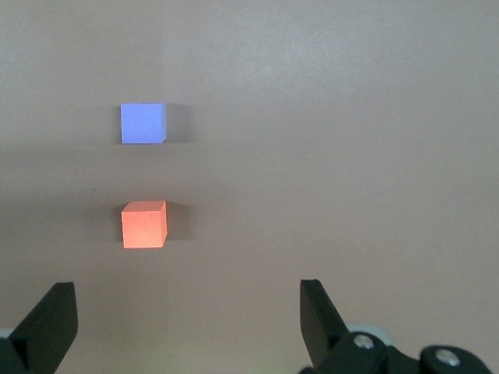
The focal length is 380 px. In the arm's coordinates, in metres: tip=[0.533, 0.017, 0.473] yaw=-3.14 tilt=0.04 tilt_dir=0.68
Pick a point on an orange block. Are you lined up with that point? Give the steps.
Orange block: at (144, 218)
Spot straight below the gripper: (213, 144)
Error right in the image ≈ -0.107 m
Error up in the image ≈ -0.109 m
Image right, in the arm's axes = (cos(yaw), sin(yaw)) = (cos(-3.14), sin(-3.14)) = (-1.000, -0.002)
Image up, in the arm's axes = (-sin(yaw), cos(yaw)) = (0.002, -1.000)
Move = error right * image right + error up * image up = -0.107 * (-1.000, -0.002) + (-0.109) * (0.002, -1.000) = (0.107, 0.109) m
Target = tip + move = (0.533, 0.017) + (0.107, 0.109) = (0.640, 0.126) m
Distance to move = sqrt(0.107^2 + 0.109^2) = 0.153 m
Lined up (within 0.02 m)? 0.153 >= 0.02, so no
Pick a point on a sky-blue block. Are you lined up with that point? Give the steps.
Sky-blue block: at (142, 118)
Spot straight below the gripper: (213, 144)
Error right in the image ≈ -0.103 m
Error up in the image ≈ 0.048 m
Image right, in the arm's axes = (cos(yaw), sin(yaw)) = (cos(-3.14), sin(-3.14)) = (-1.000, -0.002)
Image up, in the arm's axes = (-sin(yaw), cos(yaw)) = (0.002, -1.000)
Move = error right * image right + error up * image up = -0.103 * (-1.000, -0.002) + 0.048 * (0.002, -1.000) = (0.103, -0.048) m
Target = tip + move = (0.533, 0.017) + (0.103, -0.048) = (0.636, -0.031) m
Distance to move = sqrt(0.103^2 + (-0.048)^2) = 0.114 m
Lined up (within 0.02 m)? 0.114 >= 0.02, so no
